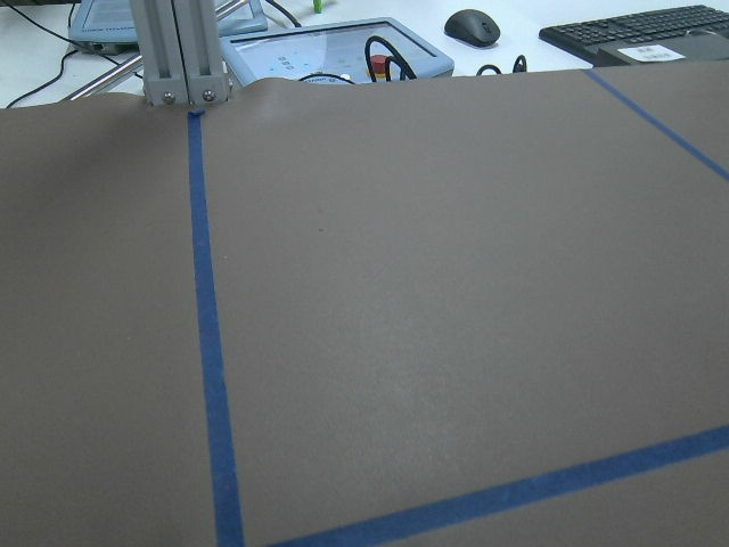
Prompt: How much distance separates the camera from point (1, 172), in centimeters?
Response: ~36.4 centimeters

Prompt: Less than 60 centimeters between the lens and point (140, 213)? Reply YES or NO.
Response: YES

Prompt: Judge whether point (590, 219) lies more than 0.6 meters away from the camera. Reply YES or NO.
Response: NO

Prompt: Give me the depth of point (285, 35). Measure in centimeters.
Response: ~71.7 centimeters

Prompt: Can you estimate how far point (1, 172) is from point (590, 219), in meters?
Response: ~0.405 meters

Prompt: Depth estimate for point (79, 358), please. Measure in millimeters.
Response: ~254 millimeters

